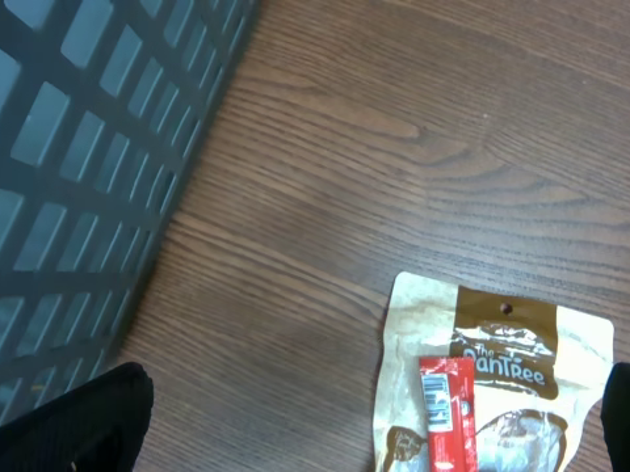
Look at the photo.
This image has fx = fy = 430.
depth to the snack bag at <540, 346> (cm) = 27.7
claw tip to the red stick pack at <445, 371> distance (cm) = 17.8
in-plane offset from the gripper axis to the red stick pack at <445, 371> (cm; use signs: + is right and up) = 4.6, -11.6
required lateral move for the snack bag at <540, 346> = right
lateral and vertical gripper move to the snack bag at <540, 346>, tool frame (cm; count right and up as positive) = 11.1, -11.4
